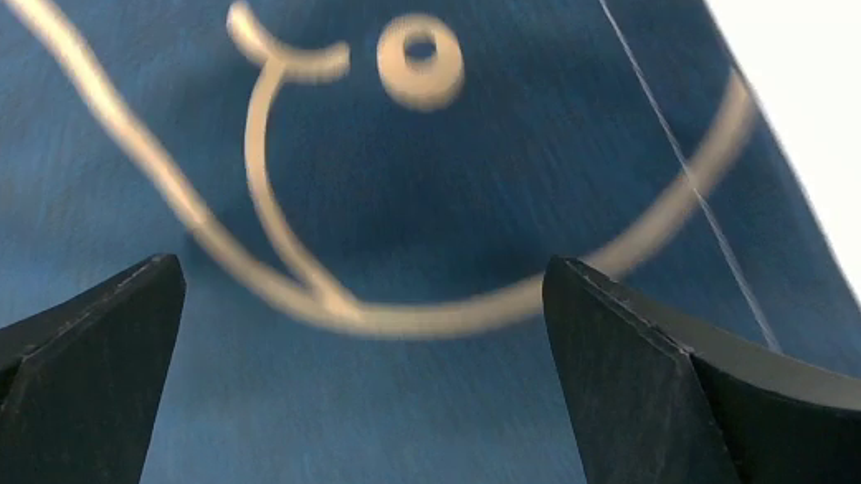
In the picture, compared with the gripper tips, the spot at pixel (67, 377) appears lower.
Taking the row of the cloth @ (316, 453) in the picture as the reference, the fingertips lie above it.
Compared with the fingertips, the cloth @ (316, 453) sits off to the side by 1 centimetre left.
